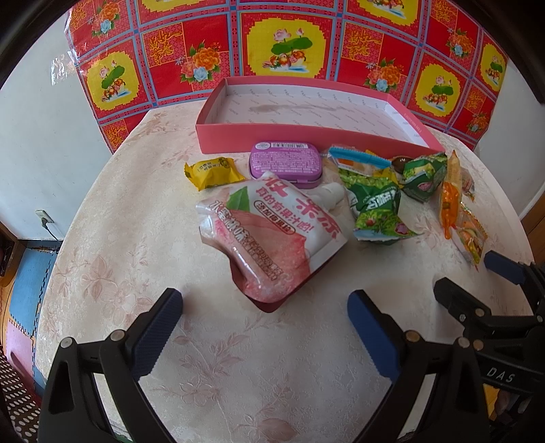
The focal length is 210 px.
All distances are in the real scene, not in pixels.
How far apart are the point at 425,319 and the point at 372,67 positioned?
34.5 centimetres

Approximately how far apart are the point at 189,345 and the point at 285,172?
13.0 cm

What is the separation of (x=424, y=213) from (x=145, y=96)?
16.52 inches

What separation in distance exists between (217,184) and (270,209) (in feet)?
0.21

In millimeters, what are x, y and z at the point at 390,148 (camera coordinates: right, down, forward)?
(126, -84, 168)

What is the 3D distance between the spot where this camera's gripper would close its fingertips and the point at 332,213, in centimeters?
7.0

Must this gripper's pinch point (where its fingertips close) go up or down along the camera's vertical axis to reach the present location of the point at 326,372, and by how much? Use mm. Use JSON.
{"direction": "down", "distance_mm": 40}

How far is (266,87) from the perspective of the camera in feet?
0.86

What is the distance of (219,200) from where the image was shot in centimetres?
11.0

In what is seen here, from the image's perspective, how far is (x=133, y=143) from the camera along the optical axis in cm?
20.5

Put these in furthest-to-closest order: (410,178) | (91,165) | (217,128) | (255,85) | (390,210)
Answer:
1. (91,165)
2. (255,85)
3. (217,128)
4. (410,178)
5. (390,210)

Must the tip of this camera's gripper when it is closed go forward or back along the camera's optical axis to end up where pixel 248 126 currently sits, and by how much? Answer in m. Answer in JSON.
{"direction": "forward", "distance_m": 0.030}

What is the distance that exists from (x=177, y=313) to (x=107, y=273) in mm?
68

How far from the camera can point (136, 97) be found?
0.821ft

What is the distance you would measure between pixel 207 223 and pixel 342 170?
0.10 meters

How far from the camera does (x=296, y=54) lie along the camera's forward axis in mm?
218

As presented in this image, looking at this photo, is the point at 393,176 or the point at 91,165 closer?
the point at 393,176

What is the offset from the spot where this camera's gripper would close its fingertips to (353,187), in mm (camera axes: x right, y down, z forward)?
(63, -66, 4)

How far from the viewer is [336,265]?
0.407ft

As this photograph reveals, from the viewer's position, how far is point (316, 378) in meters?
0.09

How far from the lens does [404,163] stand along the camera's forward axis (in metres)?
0.16

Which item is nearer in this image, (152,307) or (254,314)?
(152,307)

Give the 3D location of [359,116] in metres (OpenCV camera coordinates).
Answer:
(0.136, -0.165, 0.242)

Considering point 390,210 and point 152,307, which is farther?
point 390,210

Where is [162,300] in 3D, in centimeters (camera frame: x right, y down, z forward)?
(-5.1, 3.4, 9.2)

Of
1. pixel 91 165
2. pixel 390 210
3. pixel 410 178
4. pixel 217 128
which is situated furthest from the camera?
pixel 91 165

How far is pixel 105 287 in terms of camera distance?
4.36 inches
